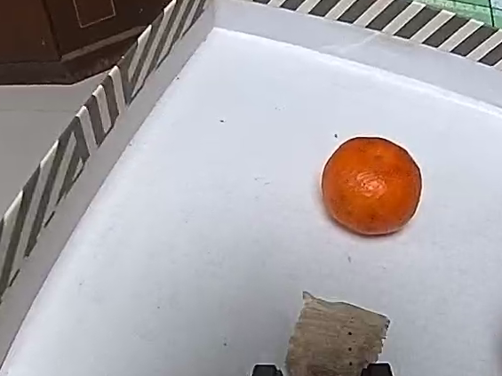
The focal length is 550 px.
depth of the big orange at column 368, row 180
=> ~16.7 cm.
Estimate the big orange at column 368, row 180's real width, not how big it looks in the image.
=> ~3.2 cm.
